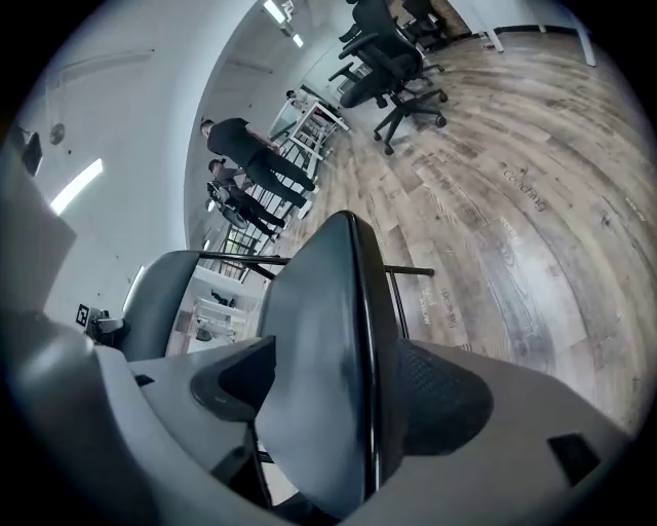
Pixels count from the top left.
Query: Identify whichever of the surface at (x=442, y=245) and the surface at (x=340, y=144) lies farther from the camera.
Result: the surface at (x=340, y=144)
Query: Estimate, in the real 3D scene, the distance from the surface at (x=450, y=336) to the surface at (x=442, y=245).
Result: 11.9 inches
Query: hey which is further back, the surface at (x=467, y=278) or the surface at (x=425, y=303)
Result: the surface at (x=425, y=303)
